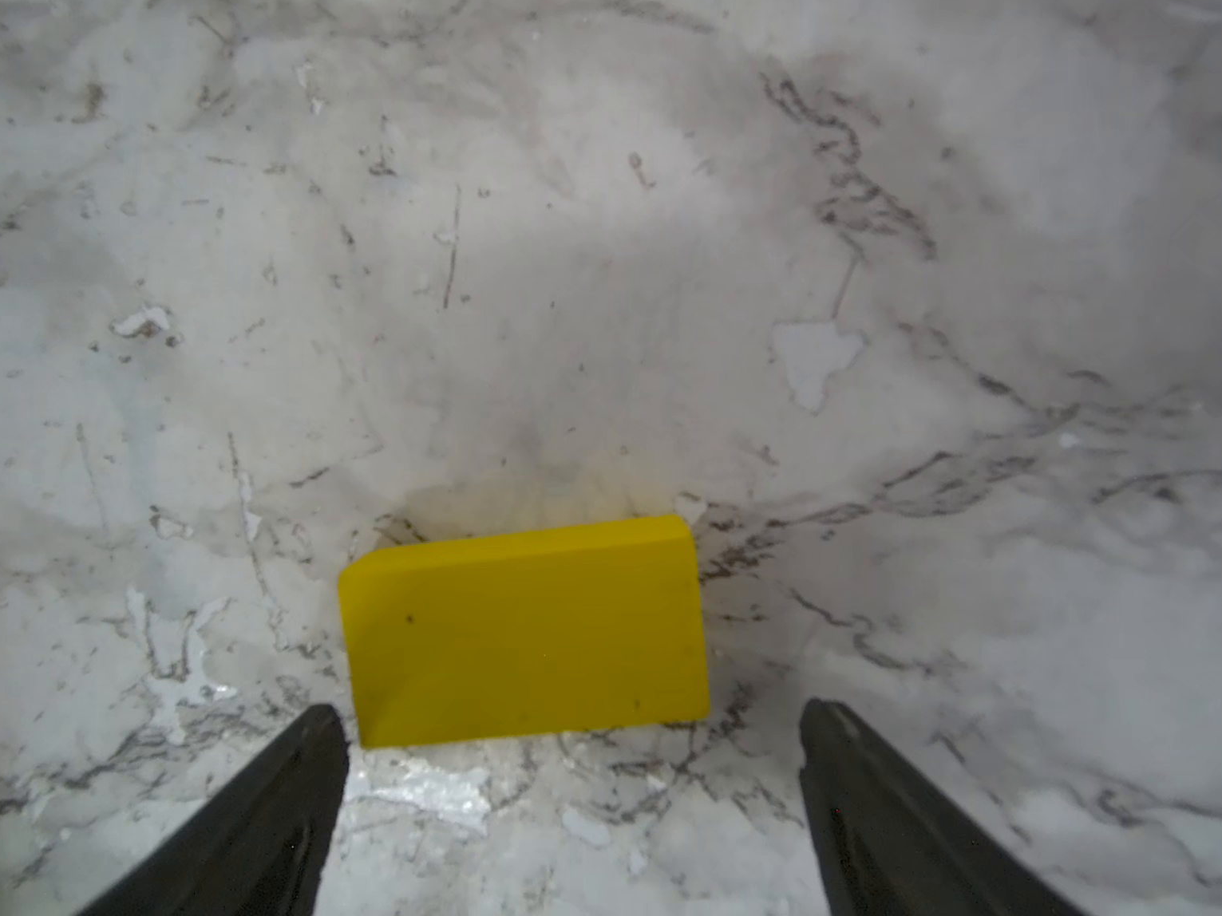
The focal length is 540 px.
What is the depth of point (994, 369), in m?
0.098
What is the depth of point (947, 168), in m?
0.095
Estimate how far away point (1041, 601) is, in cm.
10.1
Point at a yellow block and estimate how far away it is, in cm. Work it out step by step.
Position in the image: (538, 631)
Opposite edges: (348, 652), (700, 615)
Span in the image = √((700 − 348)² + (652 − 615)²) = 354 px
True span ≈ 6.0 cm
Depth = focal length × true span ÷ span in the image = 540 × 6.0 ÷ 354 = 9.2 cm
